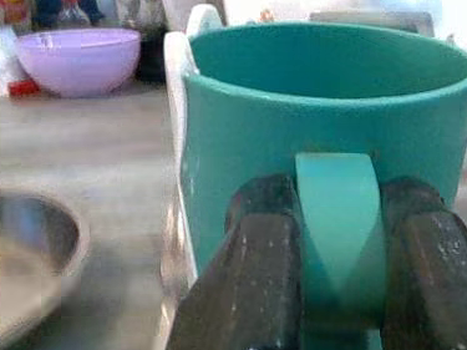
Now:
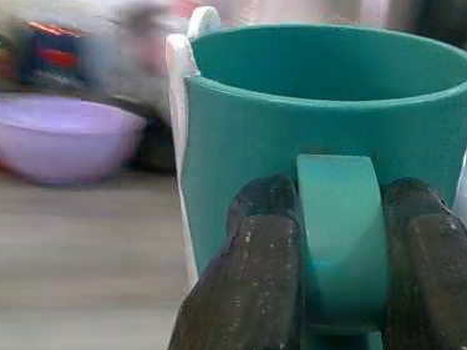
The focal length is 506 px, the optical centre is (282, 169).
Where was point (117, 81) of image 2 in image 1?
[118, 6]
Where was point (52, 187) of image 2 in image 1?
[78, 98]
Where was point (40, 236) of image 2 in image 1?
[71, 127]
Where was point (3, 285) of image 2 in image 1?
[46, 154]
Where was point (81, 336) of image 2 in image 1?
[105, 172]
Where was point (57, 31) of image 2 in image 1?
out of view
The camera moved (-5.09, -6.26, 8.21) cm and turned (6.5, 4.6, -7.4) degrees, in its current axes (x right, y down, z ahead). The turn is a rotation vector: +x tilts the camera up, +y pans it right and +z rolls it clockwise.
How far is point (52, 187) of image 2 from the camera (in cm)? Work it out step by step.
Match in image 1: (78, 98)
Lens distortion: small
Corrected for the turn = (78, 98) rotated by (-6.5, -4.6, 7.4) degrees = (40, 125)
Parallax in y = 125 - 187 = -62 px
Pixels from centre = 125 - 169 = -44 px
Depth = (focal length * move down - pixels from centre * move ahead) / parallax = (506 * (-6.26) - (-44) * 8.21) / (-62) = (-3167.56 - (-361.24)) / (-62) = -2806.32 / (-62) = 45.3 cm
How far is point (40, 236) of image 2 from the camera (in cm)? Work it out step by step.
Match in image 1: (71, 127)
Lens distortion: small
Corrected for the turn = (71, 127) rotated by (-6.5, -4.6, 7.4) degrees = (27, 154)
Parallax in y = 154 - 236 = -82 px
Pixels from centre = 154 - 169 = -15 px
Depth = (focal length * move down - pixels from centre * move ahead) / parallax = (506 * (-6.26) - (-15) * 8.21) / (-82) = (-3167.56 - (-123.15)) / (-82) = -3044.41 / (-82) = 37.1 cm
